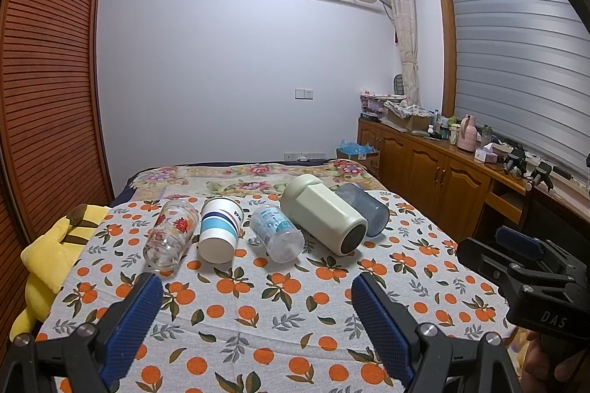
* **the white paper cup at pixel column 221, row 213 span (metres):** 0.103
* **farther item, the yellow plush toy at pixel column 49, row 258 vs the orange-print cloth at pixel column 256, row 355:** yellow plush toy
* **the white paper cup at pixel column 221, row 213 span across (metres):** 0.057
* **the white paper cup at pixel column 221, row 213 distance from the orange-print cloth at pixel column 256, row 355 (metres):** 0.208
